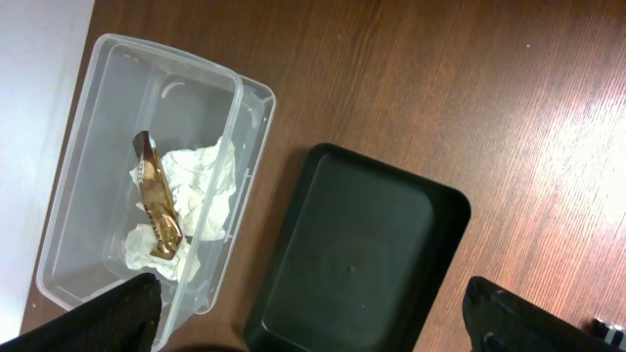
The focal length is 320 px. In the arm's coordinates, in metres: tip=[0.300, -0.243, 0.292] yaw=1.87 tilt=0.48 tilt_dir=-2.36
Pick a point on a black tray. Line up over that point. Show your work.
Black tray: pixel (375, 224)
Going straight down, the gripper lands at: (368, 201)
Error right in the image ≈ 0.009 m
Error up in the image ≈ -0.027 m
Image right, in the arm's axes = (cos(yaw), sin(yaw)) = (cos(1.87), sin(1.87)) = (-0.295, 0.956)
Image up, in the arm's axes = (-sin(yaw), cos(yaw)) = (-0.956, -0.295)
Move = error right * image right + error up * image up = 0.009 * (-0.295, 0.956) + (-0.027) * (-0.956, -0.295) = (0.023, 0.017) m
New position = tip + move = (0.300, -0.243) + (0.023, 0.017) = (0.323, -0.226) m
Distance to move = sqrt(0.023^2 + 0.017^2) = 0.029 m
Lined up before the move (within 0.02 m)? 0.029 >= 0.02, so no
